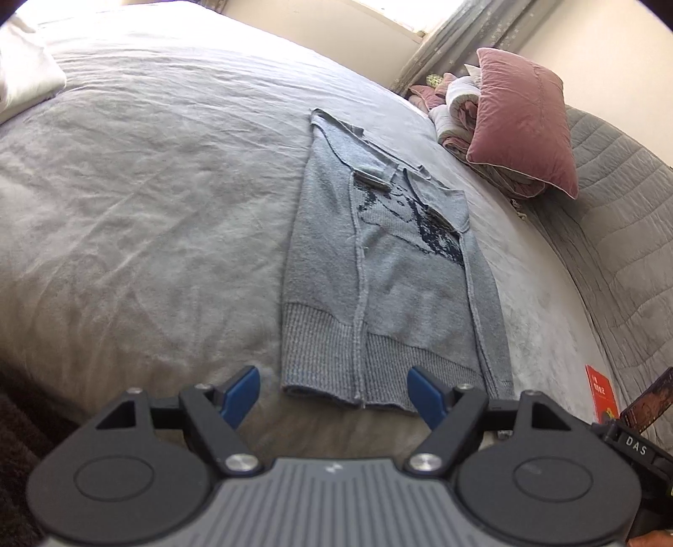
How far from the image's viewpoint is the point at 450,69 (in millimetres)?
1867

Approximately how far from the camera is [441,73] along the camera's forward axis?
1900 mm

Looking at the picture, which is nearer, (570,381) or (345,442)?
(345,442)

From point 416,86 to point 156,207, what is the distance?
7.976ft

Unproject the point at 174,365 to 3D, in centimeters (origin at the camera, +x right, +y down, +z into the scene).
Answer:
(-9.0, 3.9, 15.8)

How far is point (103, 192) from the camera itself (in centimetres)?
19.2

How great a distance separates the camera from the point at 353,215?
0.336 meters

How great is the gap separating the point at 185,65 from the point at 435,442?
65.9cm

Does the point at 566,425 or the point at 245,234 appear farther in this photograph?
the point at 245,234

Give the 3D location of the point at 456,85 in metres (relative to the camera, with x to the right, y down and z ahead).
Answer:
(0.548, -0.945, 1.097)

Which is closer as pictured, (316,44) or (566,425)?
(566,425)

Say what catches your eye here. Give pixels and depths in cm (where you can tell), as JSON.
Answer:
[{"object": "pink pillow", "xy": [522, 122], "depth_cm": 77.5}, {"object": "grey padded headboard", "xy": [623, 211]}, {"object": "grey knitted sweater", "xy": [391, 269], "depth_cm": 31.7}]

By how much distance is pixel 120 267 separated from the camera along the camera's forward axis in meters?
0.168

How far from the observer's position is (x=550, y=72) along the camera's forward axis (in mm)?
806

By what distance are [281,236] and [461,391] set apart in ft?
0.683

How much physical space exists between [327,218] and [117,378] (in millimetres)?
235

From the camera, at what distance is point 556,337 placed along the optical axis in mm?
498

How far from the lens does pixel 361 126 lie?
24.93 inches
